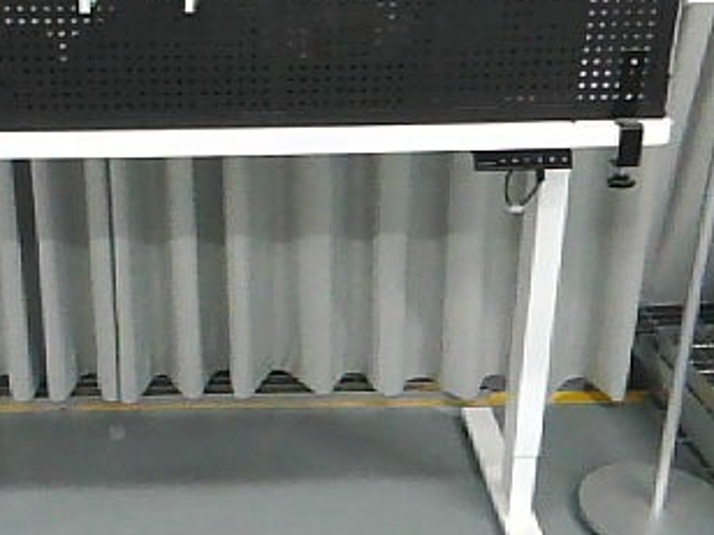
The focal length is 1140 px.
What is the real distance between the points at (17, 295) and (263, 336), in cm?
50.7
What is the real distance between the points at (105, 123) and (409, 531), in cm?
102.2
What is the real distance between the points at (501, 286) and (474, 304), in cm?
10.6
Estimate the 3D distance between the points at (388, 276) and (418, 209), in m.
0.15
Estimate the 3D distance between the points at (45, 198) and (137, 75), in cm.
83.3
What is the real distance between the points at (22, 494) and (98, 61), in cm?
105.1
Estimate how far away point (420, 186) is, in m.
2.26
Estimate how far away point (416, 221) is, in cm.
227.8
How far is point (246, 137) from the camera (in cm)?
146.0
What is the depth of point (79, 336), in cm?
238.8
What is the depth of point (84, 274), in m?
2.31
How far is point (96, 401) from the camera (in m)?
2.39
